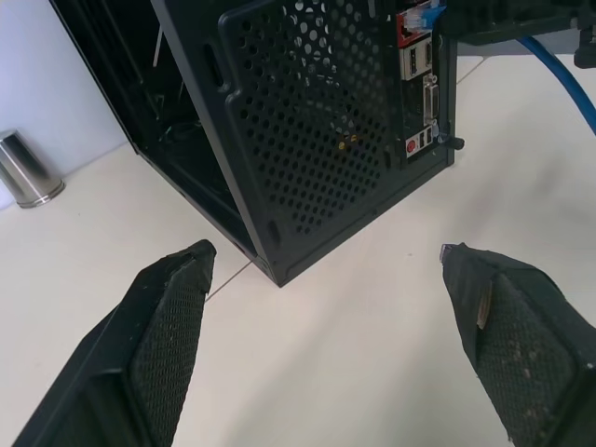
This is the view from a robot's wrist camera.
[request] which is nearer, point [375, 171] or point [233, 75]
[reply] Point [233, 75].
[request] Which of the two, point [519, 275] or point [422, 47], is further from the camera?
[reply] Point [422, 47].
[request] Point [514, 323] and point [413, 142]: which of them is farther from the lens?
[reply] Point [413, 142].
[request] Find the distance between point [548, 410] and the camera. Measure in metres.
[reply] 0.061m.
